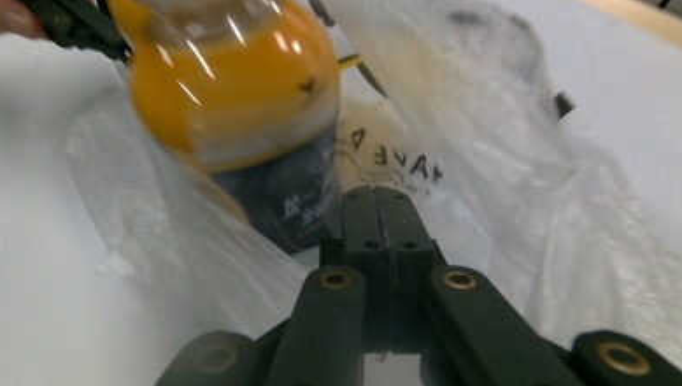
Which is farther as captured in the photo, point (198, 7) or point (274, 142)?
point (274, 142)

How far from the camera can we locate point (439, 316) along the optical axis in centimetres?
6.6

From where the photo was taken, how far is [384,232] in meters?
0.089

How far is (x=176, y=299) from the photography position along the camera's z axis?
7.89 inches

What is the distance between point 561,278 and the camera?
0.590 feet

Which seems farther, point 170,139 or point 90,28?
point 90,28

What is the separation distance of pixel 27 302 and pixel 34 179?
0.095 m

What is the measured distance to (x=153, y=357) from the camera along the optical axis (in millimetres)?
185

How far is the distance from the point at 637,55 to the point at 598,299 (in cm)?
20.6

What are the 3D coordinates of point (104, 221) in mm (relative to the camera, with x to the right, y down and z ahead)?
(-145, 18, 232)

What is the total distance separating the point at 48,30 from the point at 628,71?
1.177 feet

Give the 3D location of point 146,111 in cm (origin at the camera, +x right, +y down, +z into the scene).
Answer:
(-4.9, -2.1, 9.6)

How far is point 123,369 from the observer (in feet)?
0.600

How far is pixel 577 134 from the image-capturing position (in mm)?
239

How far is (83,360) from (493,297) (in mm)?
207

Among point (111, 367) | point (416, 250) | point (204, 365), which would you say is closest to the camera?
point (204, 365)

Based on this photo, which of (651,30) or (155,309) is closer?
(155,309)

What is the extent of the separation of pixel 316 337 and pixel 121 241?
0.207 metres

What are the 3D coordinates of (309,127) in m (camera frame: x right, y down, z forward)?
(-0.008, -0.018, 0.102)

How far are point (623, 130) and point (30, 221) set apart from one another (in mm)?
380

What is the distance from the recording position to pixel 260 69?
0.089 meters

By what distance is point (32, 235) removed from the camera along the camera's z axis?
233mm

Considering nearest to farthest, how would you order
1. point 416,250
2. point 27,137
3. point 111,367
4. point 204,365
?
point 204,365
point 416,250
point 111,367
point 27,137
